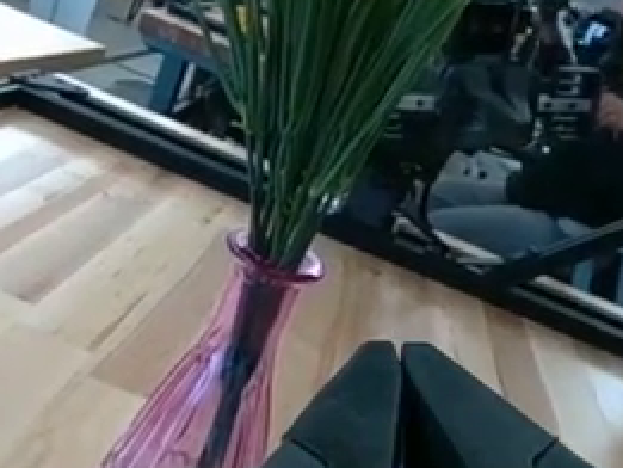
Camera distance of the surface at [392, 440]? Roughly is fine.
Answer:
0.07 m.
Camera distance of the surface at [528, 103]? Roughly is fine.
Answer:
0.57 m.
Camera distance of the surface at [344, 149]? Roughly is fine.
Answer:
0.24 m.
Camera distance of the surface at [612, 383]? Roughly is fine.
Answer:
0.69 m.
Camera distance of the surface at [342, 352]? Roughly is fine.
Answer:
0.55 m.
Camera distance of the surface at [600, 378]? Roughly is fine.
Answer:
0.69 m.
